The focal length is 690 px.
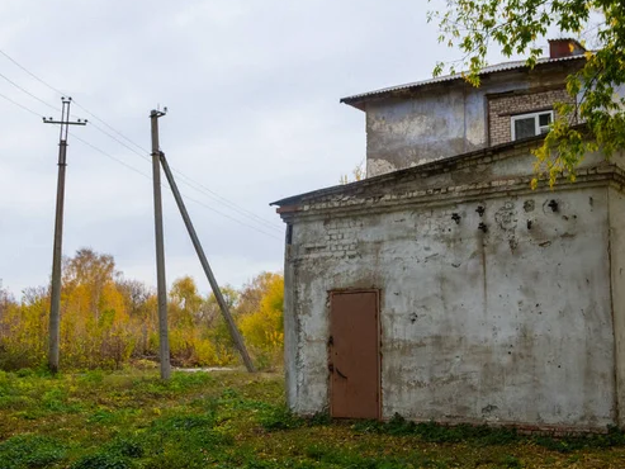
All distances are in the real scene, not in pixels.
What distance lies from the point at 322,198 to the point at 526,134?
7.42 m

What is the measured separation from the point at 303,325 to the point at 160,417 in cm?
351

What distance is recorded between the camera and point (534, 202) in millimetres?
10218

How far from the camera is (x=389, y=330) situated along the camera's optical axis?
11378 millimetres

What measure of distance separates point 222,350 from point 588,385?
20097 millimetres

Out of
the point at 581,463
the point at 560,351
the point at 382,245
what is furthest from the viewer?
the point at 382,245

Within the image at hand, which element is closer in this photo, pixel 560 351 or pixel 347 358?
pixel 560 351

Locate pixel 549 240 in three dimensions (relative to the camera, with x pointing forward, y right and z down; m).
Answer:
(10.06, 3.47, 0.08)

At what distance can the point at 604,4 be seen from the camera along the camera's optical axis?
8197mm

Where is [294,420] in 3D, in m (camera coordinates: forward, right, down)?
(11.91, -0.30, 3.19)

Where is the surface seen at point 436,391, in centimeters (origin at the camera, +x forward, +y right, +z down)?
(1080, 194, 245)

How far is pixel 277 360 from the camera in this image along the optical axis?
1009 inches

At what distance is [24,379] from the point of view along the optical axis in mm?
18901

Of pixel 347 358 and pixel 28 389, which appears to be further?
pixel 28 389

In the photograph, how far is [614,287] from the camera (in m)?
9.59

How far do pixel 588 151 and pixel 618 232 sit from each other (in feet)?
4.10

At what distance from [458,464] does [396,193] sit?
4.58 metres

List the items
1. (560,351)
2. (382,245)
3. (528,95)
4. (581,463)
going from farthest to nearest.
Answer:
(528,95) → (382,245) → (560,351) → (581,463)

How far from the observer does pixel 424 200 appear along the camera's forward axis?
11.2 meters

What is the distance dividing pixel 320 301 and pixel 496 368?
3.28 metres

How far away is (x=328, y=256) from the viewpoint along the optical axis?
1213cm

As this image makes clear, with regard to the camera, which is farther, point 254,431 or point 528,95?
point 528,95

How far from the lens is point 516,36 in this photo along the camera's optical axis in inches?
357
